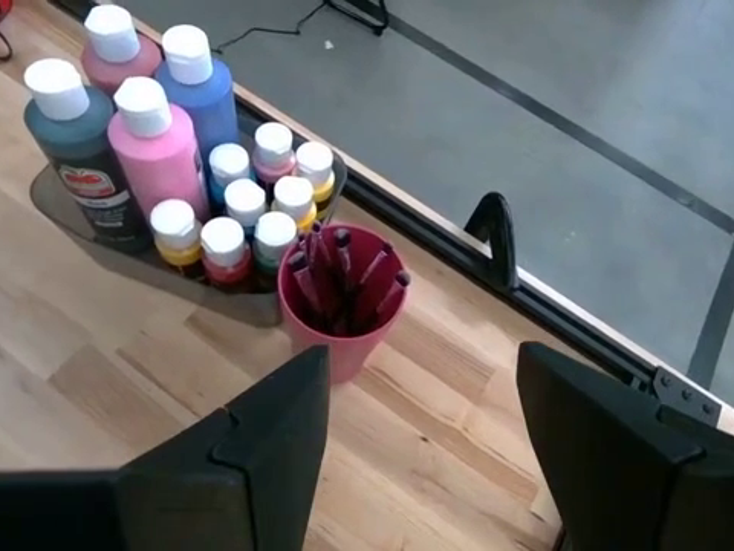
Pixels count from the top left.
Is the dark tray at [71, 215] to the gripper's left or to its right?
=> left
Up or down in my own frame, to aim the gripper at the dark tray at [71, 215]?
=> down
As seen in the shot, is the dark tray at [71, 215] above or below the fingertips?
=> above
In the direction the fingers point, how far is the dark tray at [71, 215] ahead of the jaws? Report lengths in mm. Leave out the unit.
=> 245
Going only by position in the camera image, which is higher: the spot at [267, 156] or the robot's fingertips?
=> the spot at [267, 156]
